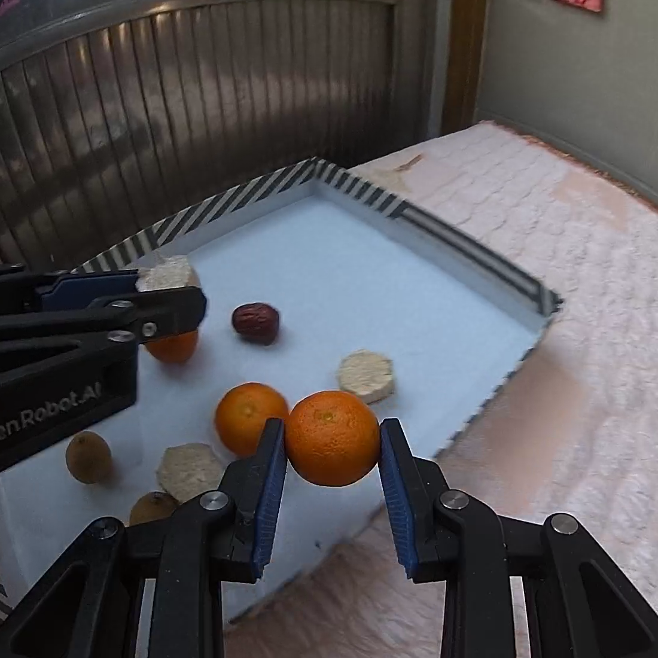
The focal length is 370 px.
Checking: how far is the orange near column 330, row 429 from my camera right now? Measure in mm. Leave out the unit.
108
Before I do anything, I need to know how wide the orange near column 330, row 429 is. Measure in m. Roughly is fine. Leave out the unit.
0.03
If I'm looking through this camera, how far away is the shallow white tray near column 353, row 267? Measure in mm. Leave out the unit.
242
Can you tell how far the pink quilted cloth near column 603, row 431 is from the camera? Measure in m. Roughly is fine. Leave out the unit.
0.16
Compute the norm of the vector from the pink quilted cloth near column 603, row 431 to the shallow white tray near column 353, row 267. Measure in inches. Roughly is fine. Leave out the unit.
7
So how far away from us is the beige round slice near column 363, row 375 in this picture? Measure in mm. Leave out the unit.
170
